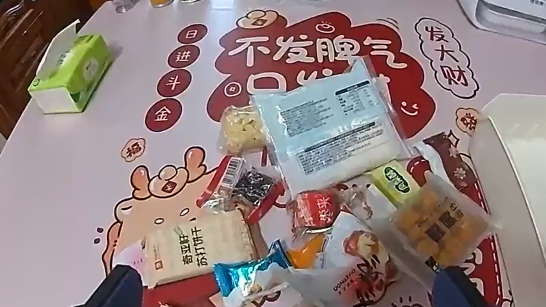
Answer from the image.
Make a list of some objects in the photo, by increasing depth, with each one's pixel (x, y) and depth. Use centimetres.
snack packet: [442, 226]; 31.6 cm
snack packet: [174, 252]; 34.7 cm
snack packet: [312, 211]; 34.7 cm
snack packet: [323, 132]; 37.8 cm
snack packet: [392, 179]; 38.2 cm
snack packet: [235, 184]; 39.2 cm
snack packet: [241, 130]; 41.7 cm
green tissue pack: [73, 65]; 46.3 cm

